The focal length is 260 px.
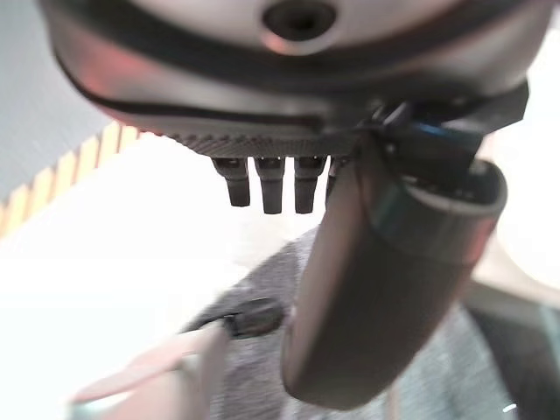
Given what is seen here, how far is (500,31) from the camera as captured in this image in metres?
0.042

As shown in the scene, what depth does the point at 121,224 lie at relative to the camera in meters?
0.587

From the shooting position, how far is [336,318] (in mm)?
62

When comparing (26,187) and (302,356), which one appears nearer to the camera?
(302,356)

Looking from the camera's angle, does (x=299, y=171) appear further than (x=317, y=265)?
Yes

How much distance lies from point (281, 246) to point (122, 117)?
0.565m

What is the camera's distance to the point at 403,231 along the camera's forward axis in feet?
0.165

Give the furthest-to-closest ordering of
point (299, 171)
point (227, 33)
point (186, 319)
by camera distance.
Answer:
point (186, 319), point (299, 171), point (227, 33)

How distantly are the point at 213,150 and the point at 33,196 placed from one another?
2.438 feet

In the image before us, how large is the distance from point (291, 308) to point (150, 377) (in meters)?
0.365

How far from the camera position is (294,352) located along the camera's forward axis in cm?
7.8

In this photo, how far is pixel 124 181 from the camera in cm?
61.3

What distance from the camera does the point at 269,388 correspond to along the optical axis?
52.5cm

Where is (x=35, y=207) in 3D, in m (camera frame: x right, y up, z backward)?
(-0.569, 0.033, -0.571)

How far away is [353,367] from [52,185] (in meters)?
0.775

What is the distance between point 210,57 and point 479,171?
5.9cm

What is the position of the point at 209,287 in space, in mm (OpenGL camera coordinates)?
(-184, -141, -573)

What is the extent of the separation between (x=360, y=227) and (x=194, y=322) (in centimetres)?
57.3

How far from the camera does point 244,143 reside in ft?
0.233

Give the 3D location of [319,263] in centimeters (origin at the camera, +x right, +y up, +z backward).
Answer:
(0.7, -1.1, -6.7)

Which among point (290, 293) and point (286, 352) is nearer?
point (286, 352)

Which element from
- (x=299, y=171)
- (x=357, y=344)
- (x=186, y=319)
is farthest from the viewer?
(x=186, y=319)

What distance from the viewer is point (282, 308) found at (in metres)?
0.556
